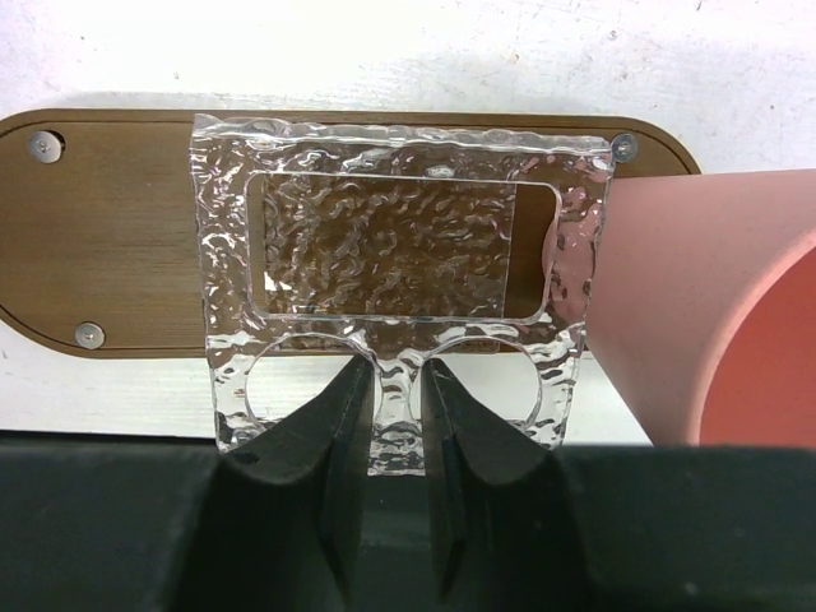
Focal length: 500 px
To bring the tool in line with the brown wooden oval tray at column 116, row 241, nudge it left.
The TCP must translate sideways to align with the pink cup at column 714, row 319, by 2.3 inches right.
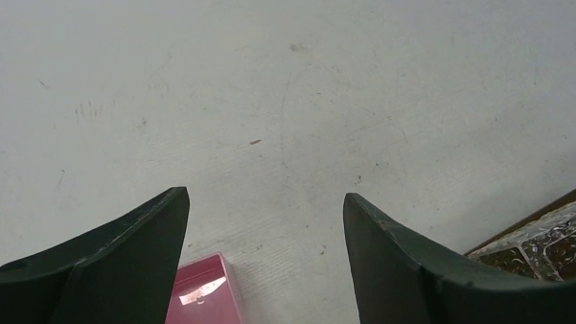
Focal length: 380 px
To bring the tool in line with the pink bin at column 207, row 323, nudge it left.
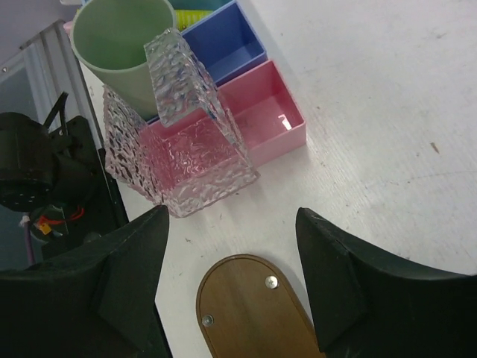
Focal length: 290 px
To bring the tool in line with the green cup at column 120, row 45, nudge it left.
